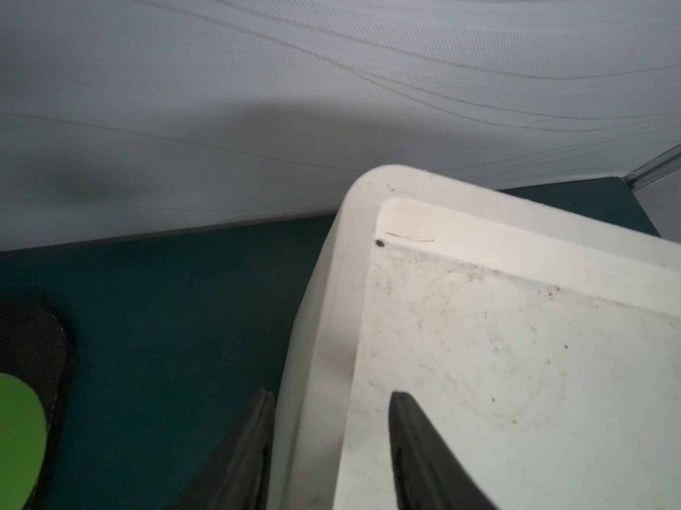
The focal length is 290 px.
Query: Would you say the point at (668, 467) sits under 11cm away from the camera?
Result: no
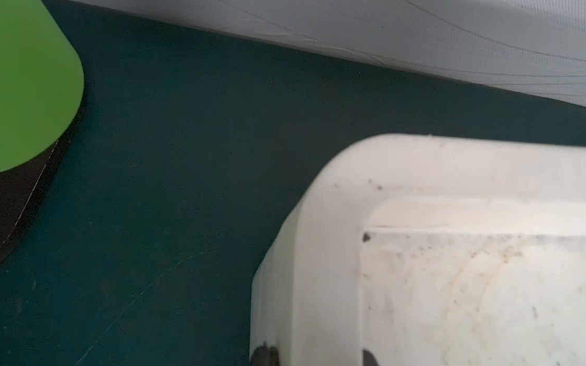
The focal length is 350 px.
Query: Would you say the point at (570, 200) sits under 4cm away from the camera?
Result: no
